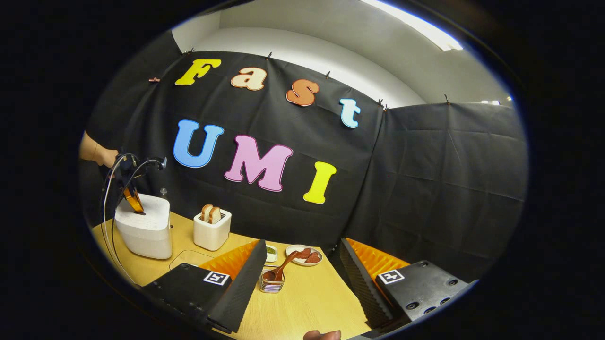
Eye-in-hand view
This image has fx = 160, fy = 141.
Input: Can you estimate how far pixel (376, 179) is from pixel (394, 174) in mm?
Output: 153
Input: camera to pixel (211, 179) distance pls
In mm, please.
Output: 787
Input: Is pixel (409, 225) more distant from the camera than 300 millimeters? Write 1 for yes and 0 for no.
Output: 1
